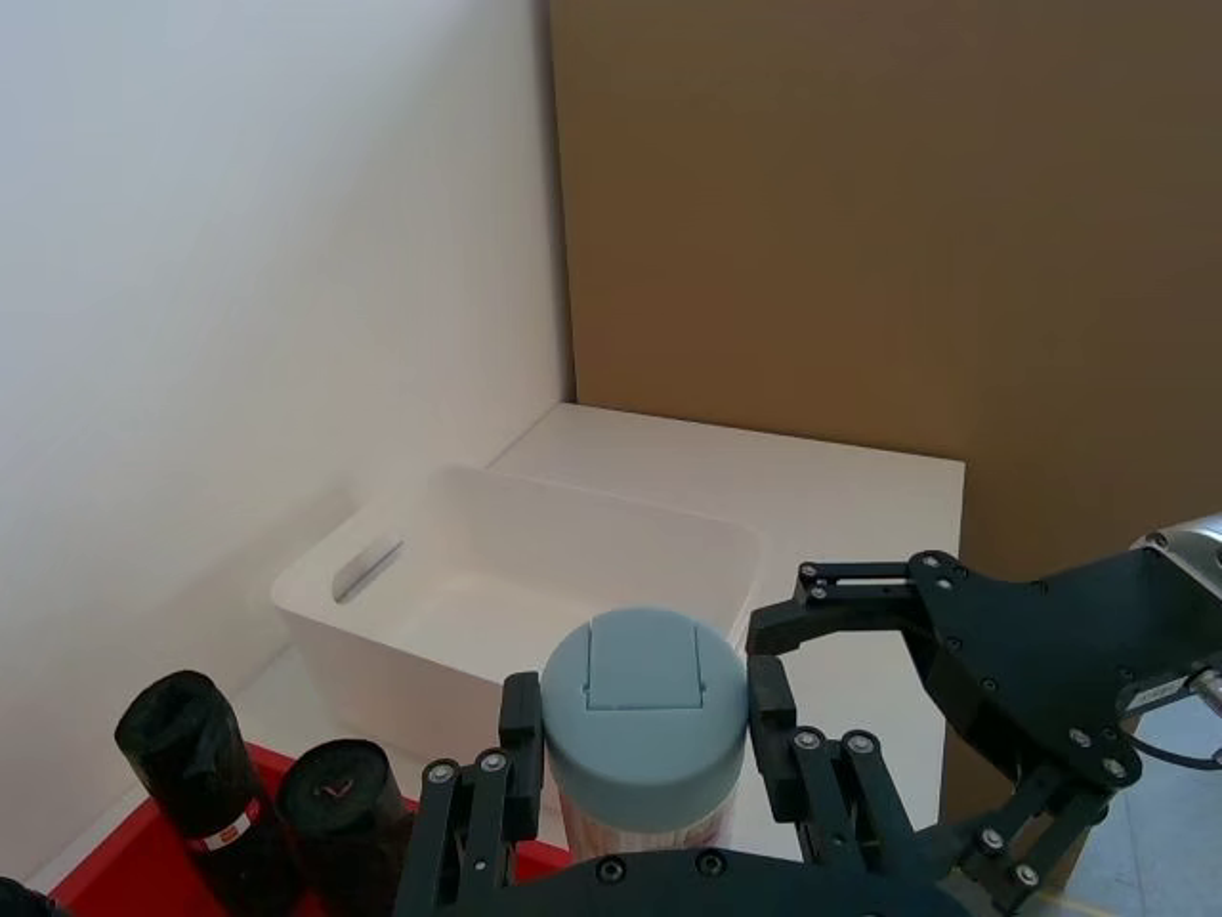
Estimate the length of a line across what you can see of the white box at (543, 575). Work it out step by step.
Real size ≈ 28.0 cm
Endpoints: (314, 679), (685, 512)
Size in the image = √((685 - 314)² + (679 - 512)²) = 407 px
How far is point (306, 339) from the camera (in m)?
0.582
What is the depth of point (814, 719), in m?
0.523
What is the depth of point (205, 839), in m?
0.359
